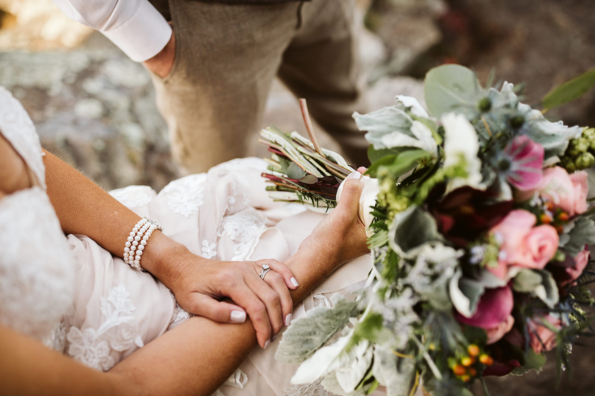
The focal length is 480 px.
| the white ribbon wrap on stems @ (364, 198) camera distance | 0.584 m |
| the multi-strand pearl bracelet @ (139, 241) range from camera | 0.599 m |
| object width the white ribbon wrap on stems @ (364, 198) | 0.049 m |
